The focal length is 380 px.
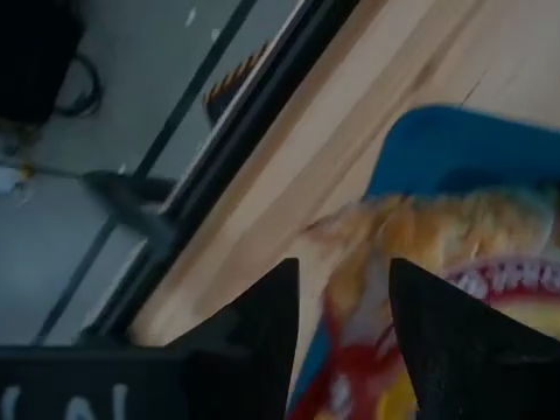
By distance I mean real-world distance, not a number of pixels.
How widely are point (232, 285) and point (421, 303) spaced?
192 mm

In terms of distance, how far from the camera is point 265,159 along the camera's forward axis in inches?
9.85

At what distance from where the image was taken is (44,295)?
1918mm

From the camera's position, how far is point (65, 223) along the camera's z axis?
1870 millimetres

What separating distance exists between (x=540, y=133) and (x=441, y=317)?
86mm

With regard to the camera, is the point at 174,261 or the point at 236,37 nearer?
the point at 174,261

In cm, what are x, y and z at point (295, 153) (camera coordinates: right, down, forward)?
(1.0, -3.5, 23.8)

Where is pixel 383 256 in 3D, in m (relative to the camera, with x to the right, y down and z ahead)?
(0.037, 0.016, 0.131)

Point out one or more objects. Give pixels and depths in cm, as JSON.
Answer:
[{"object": "red-and-yellow noodle packet", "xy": [489, 280], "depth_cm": 11.6}]

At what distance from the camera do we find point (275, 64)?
0.770 ft

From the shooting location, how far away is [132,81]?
165.2 centimetres

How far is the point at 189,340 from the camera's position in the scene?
6.3 centimetres

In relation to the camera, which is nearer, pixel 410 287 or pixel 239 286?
pixel 410 287

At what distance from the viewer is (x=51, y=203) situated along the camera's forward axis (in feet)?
6.397

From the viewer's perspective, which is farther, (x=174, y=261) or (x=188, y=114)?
(x=188, y=114)

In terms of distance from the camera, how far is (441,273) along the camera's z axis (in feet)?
0.398

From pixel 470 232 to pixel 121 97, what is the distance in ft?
5.885

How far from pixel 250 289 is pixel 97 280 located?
6.030ft
